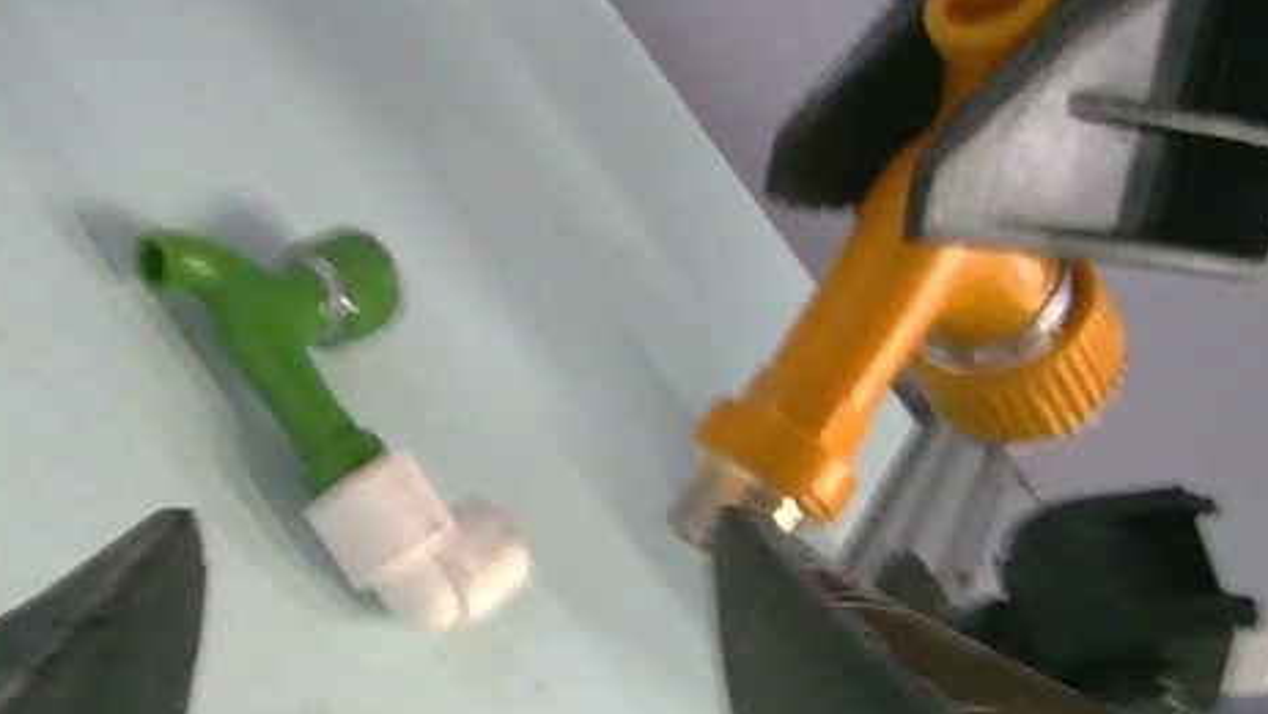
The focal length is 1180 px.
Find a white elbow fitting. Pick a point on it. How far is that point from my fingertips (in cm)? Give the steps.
Where the fingertips would meet: pixel (458, 534), depth: about 14.9 cm
White elbow fitting: pixel (424, 553), depth: about 35.2 cm
Forward = object depth - fingertip depth = 35.2 - 14.9 = 20.3 cm
Right of the fingertips: about -1.4 cm
Down from the fingertips: about 3.0 cm
Straight-line distance = sqrt(forward^2 + right^2 + down^2) = sqrt(20.3^2 + (-1.4)^2 + 3.0^2) = 20.6 cm
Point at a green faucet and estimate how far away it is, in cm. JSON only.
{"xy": [303, 306], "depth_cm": 37.4}
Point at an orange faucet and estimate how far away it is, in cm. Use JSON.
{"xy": [981, 319], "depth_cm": 20.9}
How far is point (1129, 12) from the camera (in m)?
0.18
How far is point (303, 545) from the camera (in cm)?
36.6
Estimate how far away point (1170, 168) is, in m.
0.20
